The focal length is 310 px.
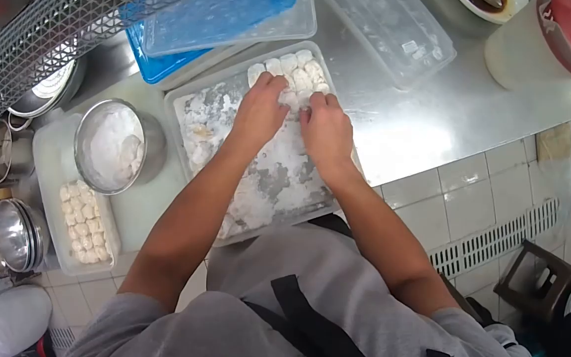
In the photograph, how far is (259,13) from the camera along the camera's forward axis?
452 millimetres

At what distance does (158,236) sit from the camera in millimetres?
356

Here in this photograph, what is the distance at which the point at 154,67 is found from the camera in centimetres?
47.7

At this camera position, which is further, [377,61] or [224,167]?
[377,61]

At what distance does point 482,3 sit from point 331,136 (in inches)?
19.62

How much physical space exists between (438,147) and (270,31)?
0.378 m

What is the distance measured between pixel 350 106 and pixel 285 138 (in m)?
0.131

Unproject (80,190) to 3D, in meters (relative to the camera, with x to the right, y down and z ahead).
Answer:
(-0.427, 0.024, 0.536)

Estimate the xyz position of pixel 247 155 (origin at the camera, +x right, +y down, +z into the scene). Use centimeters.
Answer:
(-5.4, -3.2, 42.9)

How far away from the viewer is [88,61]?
536mm

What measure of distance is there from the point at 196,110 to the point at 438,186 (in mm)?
1220

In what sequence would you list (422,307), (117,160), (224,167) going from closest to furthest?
(422,307), (224,167), (117,160)

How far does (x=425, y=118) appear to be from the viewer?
54.0cm

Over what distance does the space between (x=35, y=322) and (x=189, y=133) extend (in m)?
1.891

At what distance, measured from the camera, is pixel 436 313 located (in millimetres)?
283

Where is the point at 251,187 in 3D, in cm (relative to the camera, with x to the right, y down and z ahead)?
(-6.2, 1.6, 55.2)

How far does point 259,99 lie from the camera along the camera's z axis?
1.452ft

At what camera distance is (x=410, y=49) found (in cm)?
52.6

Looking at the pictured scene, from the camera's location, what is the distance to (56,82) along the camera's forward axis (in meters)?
0.522

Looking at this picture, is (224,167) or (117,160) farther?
(117,160)

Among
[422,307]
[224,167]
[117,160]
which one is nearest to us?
[422,307]

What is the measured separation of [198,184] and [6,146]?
2.093 feet
